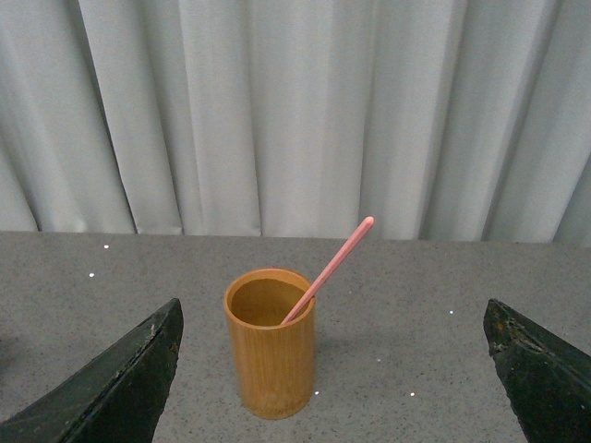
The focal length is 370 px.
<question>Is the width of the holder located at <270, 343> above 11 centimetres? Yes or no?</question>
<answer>No</answer>
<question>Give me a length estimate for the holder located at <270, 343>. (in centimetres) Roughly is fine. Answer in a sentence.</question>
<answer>The longest side of the holder located at <270, 343> is approximately 15 centimetres.</answer>
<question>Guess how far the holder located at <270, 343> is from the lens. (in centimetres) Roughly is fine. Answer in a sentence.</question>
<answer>Relative to the camera, the holder located at <270, 343> sits at a depth of 30 centimetres.</answer>
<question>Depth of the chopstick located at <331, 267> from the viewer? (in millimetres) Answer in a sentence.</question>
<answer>The distance between the lens and the chopstick located at <331, 267> is 300 millimetres.</answer>
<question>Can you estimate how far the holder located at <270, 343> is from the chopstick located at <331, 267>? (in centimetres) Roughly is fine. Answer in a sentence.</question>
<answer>Going straight from the chopstick located at <331, 267> to the holder located at <270, 343> covers 8 centimetres.</answer>
